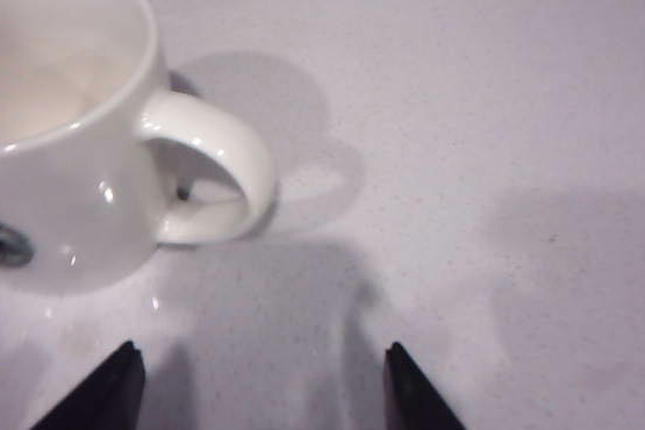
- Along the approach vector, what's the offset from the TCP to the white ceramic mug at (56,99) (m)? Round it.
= 0.12
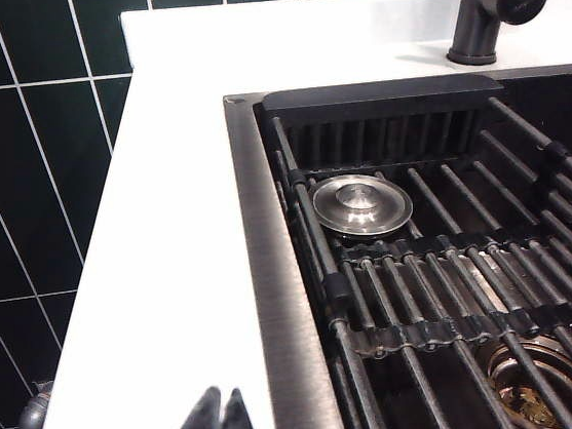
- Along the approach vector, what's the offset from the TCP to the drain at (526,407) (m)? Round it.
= 0.23
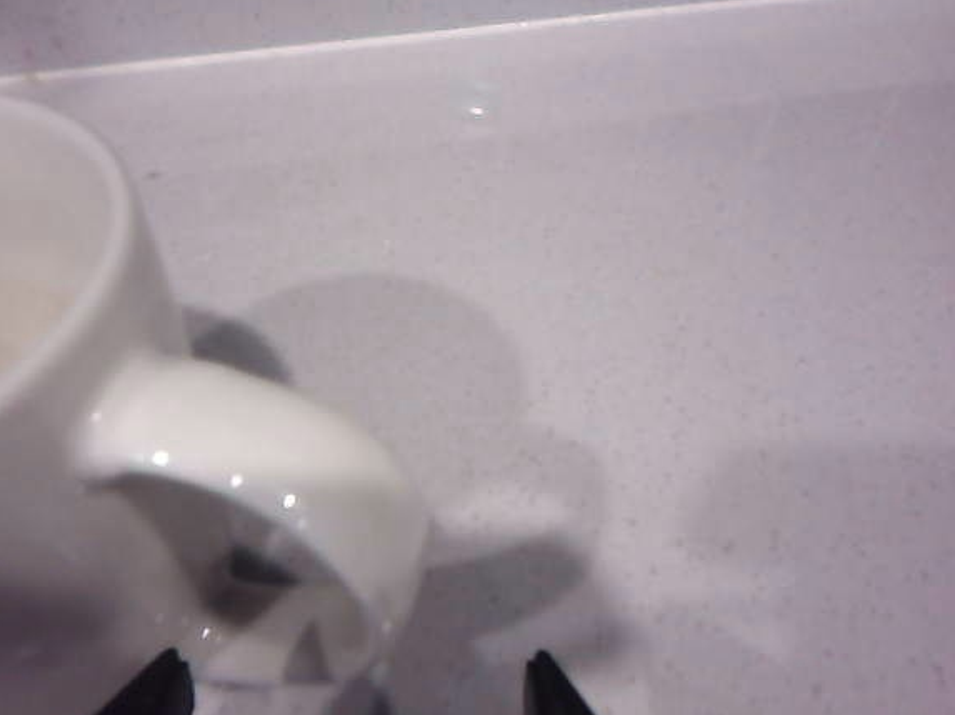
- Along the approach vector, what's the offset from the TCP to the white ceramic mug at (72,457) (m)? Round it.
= 0.01
